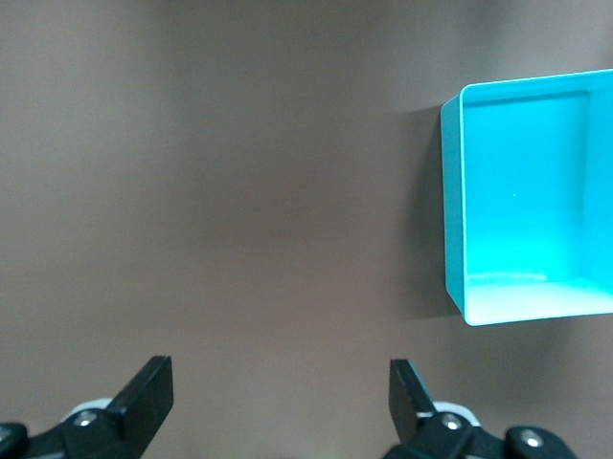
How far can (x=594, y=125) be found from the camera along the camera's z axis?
543 millimetres

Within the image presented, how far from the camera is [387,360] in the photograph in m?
0.64

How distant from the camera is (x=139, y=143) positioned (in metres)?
0.56

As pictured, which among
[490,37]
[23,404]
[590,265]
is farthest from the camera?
[23,404]

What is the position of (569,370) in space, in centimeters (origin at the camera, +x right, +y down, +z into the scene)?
(45.7, 24.4, 64.4)

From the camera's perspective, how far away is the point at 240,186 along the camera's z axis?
57.4 cm

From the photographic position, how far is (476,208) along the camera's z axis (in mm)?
581

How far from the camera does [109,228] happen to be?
587 mm

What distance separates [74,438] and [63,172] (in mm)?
588

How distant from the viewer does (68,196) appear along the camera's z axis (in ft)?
1.89

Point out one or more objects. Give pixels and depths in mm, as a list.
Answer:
- blue box [527, 201]: 578 mm

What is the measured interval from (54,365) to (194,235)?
1.151 ft

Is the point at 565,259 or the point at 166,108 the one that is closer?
the point at 166,108

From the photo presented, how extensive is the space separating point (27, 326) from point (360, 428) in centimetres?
60.6

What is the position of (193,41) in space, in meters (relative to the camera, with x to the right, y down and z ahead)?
(-0.166, -0.275, 0.531)

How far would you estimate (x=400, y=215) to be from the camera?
1.917 ft

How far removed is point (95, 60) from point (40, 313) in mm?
420

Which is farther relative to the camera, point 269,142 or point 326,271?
point 326,271
